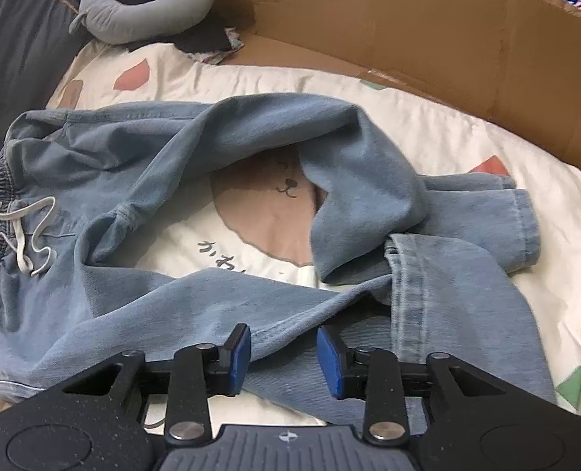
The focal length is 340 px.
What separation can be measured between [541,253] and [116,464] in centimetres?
36.8

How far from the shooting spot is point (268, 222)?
0.35m

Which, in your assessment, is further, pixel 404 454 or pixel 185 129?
pixel 185 129

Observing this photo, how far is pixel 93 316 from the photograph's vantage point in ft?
0.87

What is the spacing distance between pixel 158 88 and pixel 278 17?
0.922 ft

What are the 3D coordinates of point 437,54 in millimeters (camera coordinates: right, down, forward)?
(206, -259, 395)

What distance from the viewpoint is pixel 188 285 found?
0.933ft

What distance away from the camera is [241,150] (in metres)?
0.34

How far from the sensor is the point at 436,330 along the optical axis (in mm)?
211

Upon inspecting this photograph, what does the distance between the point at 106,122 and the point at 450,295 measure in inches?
19.13

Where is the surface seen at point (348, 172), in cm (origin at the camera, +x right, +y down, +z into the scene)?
(5.2, -5.7, 29.8)

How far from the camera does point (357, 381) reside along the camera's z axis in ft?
0.28

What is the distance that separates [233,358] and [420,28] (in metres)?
0.48

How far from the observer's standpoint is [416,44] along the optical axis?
1.344 ft

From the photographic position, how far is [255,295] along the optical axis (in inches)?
11.22

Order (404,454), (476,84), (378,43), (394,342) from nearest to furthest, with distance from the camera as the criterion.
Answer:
(404,454) → (394,342) → (476,84) → (378,43)

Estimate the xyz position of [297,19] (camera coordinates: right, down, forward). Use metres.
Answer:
(0.013, -0.413, 0.547)

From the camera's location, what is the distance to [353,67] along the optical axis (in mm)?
524

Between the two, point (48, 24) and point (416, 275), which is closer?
point (416, 275)

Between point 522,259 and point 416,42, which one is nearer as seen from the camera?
point 522,259

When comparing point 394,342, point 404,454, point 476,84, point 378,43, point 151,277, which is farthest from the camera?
point 378,43

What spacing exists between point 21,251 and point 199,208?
28.5 cm

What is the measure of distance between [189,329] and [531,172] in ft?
1.35
